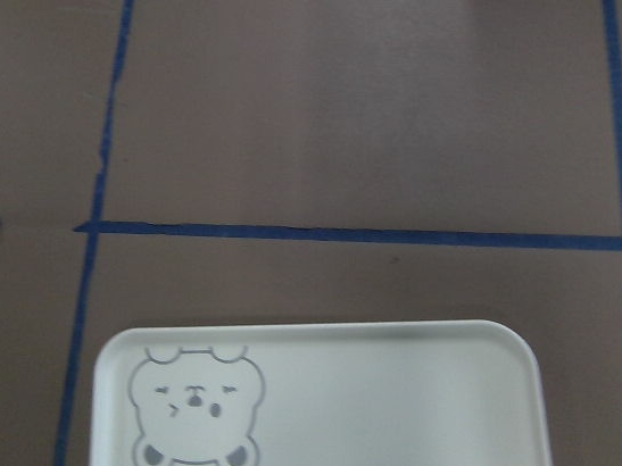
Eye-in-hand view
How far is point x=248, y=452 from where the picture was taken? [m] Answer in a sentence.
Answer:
The scene depth at point x=248, y=452 is 0.370 m.
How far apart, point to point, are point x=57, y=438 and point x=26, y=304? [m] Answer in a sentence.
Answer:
The vector from point x=57, y=438 to point x=26, y=304 has a length of 0.107 m.
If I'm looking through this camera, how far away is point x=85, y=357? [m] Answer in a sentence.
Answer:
From the viewpoint of this photo, point x=85, y=357 is 0.401 m away.
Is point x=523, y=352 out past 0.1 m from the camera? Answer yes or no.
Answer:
Yes.
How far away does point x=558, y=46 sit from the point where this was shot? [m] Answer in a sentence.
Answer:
By my estimate, point x=558, y=46 is 0.400 m from the camera.
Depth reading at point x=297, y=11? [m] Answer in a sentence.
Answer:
In camera coordinates, point x=297, y=11 has a depth of 0.437 m.
